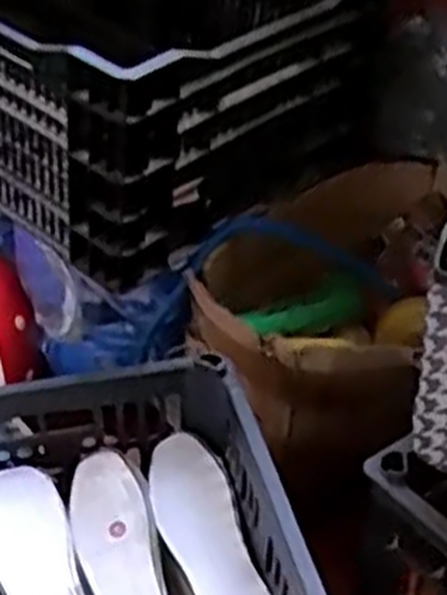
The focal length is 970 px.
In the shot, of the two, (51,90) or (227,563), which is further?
(51,90)

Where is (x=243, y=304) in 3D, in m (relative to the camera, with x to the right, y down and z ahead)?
(0.021, 0.008, 1.009)

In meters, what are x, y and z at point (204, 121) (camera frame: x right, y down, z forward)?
(-0.018, -0.159, 0.903)

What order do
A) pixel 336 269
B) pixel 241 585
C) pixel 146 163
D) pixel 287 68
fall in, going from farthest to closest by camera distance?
pixel 336 269 > pixel 287 68 > pixel 146 163 > pixel 241 585

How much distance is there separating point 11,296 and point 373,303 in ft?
1.389

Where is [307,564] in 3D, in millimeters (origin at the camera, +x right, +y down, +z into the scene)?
(62, 198, 711)

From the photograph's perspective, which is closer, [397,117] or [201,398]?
[201,398]

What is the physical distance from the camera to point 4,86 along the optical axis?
92.5cm

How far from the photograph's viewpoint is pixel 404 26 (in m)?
1.114

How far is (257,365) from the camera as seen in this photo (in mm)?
927

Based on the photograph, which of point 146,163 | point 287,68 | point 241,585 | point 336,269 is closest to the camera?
point 241,585

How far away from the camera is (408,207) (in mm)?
1155

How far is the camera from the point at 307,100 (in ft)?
3.373

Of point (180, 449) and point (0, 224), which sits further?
point (0, 224)

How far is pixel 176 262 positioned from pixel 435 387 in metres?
0.342

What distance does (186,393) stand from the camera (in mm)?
867

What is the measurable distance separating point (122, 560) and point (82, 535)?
45mm

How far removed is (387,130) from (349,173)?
0.093 m

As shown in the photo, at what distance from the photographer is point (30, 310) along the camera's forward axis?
110.9cm

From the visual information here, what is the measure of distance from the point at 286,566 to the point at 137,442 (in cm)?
22.1

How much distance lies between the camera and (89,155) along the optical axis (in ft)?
2.828

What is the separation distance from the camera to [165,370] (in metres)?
0.864

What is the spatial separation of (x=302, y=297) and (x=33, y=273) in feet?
0.977
